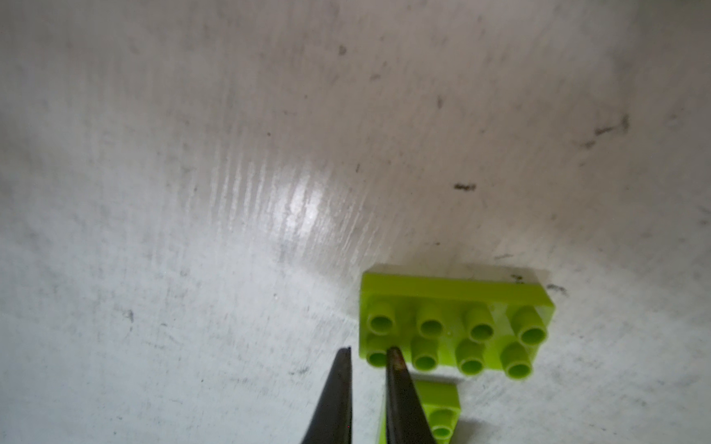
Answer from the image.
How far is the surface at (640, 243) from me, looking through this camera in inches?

3.5

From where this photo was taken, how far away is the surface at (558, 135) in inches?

3.0

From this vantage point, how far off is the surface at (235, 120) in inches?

3.2

